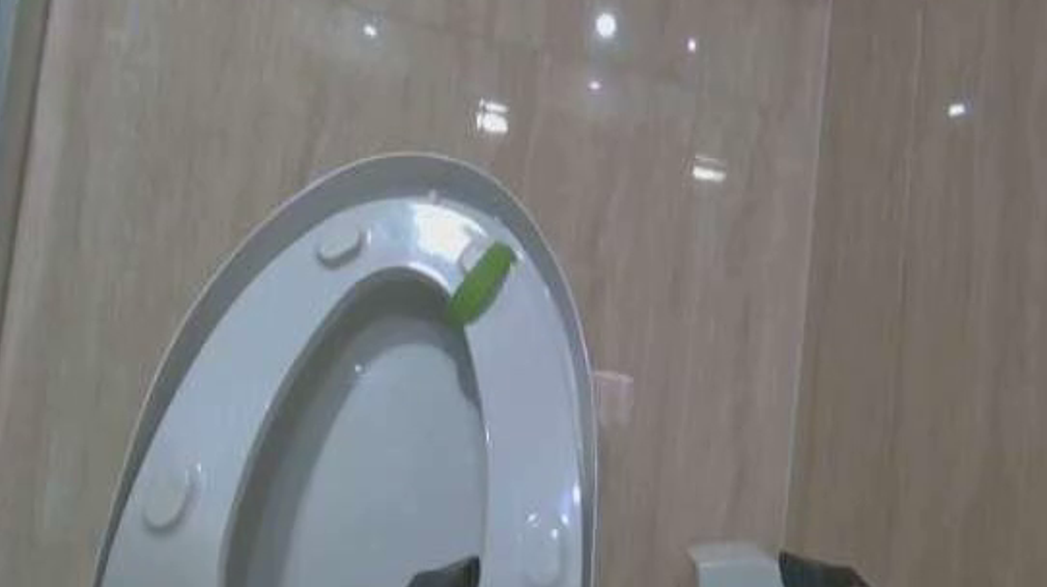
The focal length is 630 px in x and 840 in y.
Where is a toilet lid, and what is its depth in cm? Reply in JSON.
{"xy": [416, 180], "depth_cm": 62.5}
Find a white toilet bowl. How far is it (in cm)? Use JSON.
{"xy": [342, 441], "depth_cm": 57.4}
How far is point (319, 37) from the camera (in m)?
0.85
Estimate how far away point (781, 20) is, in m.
0.91
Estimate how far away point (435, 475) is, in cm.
57.6
